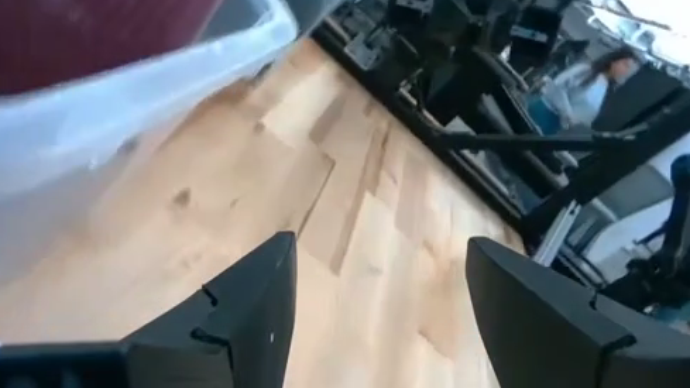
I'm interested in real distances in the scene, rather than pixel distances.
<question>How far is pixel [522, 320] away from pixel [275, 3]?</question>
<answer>About 178 millimeters</answer>
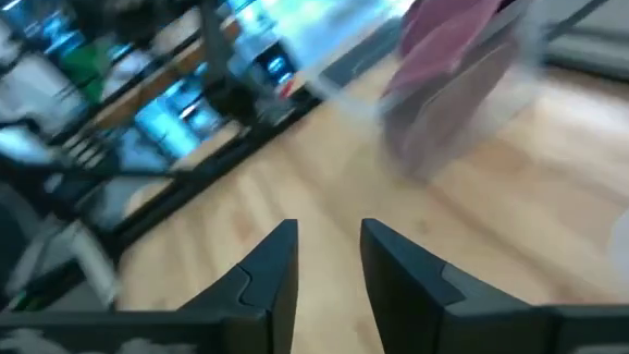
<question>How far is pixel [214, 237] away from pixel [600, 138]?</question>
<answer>About 518 millimeters</answer>
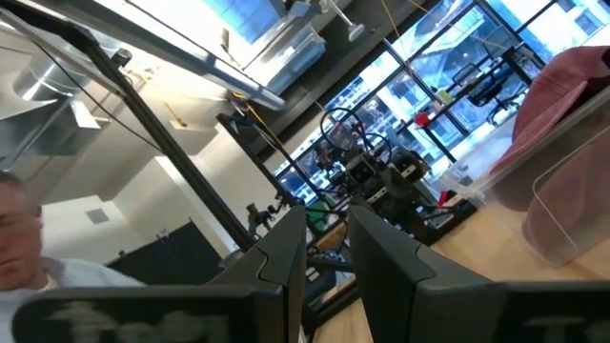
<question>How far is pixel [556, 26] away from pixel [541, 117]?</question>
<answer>About 4787 millimeters</answer>
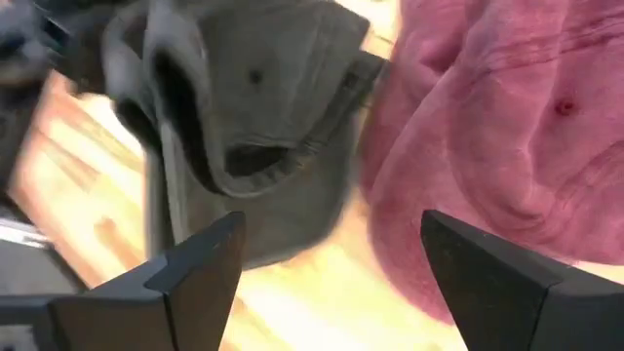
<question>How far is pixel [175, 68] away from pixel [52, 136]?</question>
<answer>About 419 millimeters</answer>
